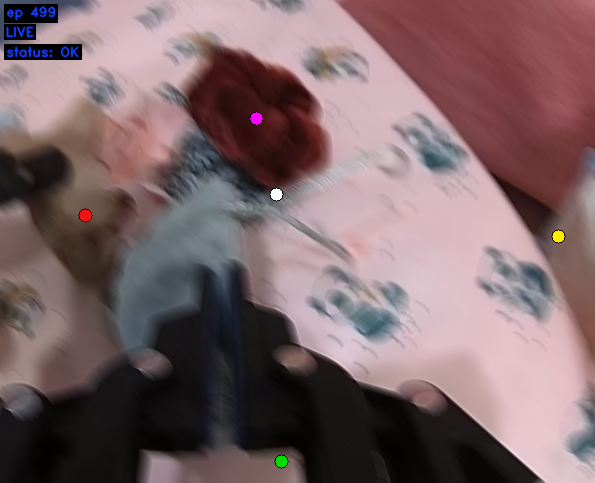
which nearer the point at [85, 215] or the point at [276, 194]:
the point at [85, 215]
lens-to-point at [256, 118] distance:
15.9 cm
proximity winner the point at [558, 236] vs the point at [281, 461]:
the point at [281, 461]
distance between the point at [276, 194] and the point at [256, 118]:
3.9 cm
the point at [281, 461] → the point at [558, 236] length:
18.3 cm
